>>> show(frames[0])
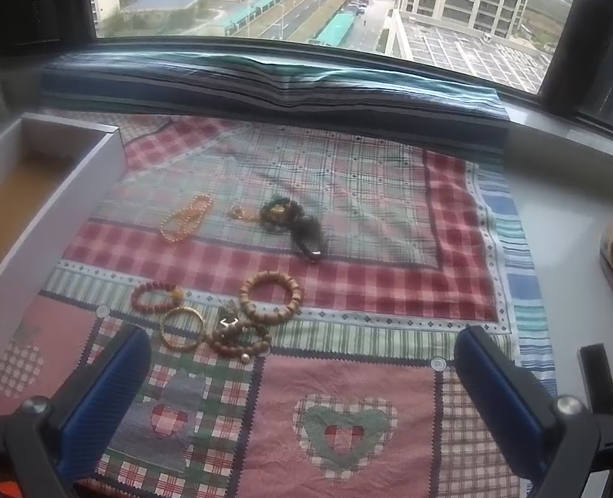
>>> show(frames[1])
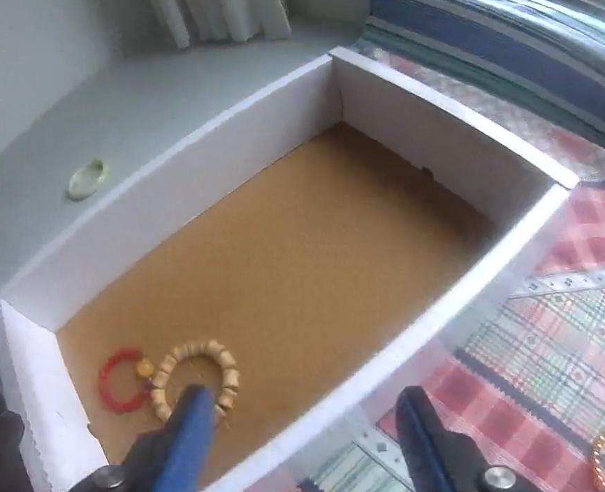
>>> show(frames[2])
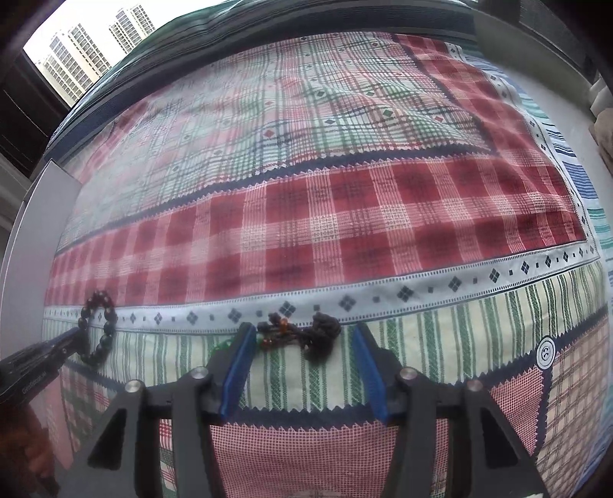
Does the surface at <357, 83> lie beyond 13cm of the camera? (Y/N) Y.
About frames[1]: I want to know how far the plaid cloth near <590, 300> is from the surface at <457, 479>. 34.3cm.
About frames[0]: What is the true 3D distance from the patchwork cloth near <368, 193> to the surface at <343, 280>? 19.8cm.
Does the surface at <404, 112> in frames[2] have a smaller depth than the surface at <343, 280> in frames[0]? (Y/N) Y.
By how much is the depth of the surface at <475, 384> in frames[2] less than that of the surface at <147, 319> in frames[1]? 35.3cm.
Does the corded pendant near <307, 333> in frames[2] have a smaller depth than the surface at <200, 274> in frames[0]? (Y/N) Y.
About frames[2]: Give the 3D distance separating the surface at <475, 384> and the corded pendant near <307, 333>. 8.4cm.
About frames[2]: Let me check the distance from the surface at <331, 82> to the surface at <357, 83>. 3.0cm.
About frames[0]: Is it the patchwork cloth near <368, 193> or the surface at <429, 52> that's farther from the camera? The surface at <429, 52>.
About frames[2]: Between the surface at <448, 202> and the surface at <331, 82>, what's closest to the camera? The surface at <448, 202>.
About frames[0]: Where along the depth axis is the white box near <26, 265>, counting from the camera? 44.0cm.
